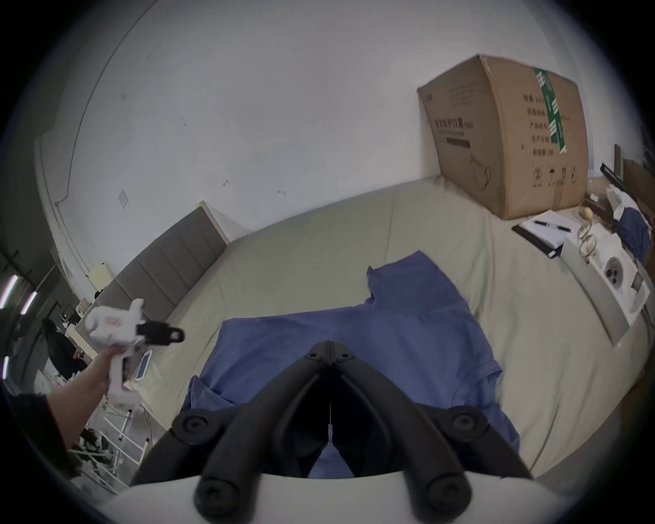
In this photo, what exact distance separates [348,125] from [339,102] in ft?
0.439

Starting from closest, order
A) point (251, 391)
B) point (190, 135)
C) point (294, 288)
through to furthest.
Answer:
1. point (251, 391)
2. point (294, 288)
3. point (190, 135)

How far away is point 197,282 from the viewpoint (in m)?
0.968

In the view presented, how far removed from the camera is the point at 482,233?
42.0 cm

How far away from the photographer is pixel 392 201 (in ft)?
2.619

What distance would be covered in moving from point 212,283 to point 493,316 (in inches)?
41.15

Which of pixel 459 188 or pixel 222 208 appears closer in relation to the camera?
pixel 459 188

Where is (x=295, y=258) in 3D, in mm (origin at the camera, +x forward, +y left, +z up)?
(705, 115, 16)

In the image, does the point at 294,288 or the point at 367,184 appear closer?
the point at 294,288

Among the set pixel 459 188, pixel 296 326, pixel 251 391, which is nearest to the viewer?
pixel 251 391

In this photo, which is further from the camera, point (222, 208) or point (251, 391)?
point (222, 208)

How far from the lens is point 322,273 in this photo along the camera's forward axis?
56.4 centimetres

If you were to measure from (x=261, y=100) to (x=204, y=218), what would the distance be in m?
0.852

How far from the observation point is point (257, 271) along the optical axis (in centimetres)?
74.3

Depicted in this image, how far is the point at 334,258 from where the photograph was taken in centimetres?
60.1

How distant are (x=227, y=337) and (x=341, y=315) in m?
0.341

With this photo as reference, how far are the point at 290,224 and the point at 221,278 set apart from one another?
0.471 metres

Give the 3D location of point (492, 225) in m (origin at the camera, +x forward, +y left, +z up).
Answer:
(0.426, -0.484, 0.107)

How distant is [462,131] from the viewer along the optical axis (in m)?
0.485

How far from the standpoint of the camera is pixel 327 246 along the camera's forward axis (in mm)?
681

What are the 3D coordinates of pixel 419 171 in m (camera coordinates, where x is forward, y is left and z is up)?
(0.923, -0.512, 0.502)

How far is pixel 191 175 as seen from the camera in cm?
107.2

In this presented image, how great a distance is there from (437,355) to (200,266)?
127.5cm
